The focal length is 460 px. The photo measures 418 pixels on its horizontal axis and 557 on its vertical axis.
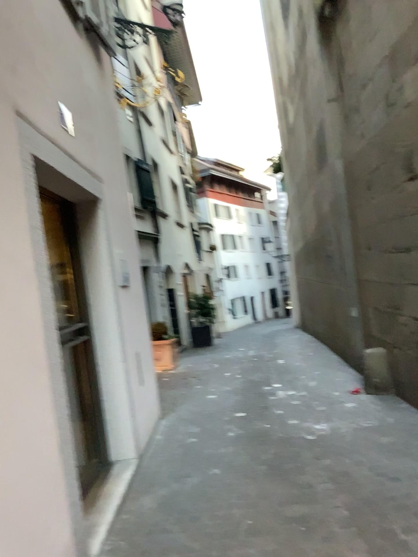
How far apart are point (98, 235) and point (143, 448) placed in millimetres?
1834

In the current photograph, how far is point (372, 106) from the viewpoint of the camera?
457 cm

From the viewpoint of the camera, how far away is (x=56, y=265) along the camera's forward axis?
11.5ft

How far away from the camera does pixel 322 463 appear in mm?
3268

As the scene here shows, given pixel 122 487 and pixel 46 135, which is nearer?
pixel 46 135

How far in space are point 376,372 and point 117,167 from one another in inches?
133

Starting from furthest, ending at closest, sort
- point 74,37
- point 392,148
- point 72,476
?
point 392,148 > point 74,37 > point 72,476

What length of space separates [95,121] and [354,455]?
3263 millimetres

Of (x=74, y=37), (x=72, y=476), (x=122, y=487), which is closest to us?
(x=72, y=476)

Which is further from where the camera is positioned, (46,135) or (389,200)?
(389,200)

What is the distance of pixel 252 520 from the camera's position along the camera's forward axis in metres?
2.61

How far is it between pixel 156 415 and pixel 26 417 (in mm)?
2979

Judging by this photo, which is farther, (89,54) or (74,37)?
(89,54)

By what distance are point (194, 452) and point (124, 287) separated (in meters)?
1.49

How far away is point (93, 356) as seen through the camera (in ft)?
11.8

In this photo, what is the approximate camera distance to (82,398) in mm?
3588

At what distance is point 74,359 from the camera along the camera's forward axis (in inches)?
142

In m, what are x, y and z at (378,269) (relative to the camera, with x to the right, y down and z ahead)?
(1.71, -0.03, 4.65)

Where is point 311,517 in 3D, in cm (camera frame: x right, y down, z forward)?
(57, 135, 256)

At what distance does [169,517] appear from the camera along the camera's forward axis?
2725 millimetres

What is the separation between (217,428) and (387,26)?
3.88 meters

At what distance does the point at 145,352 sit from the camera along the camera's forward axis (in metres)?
4.48

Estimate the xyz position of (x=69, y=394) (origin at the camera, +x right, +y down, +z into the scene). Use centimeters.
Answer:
(-101, 88, 338)
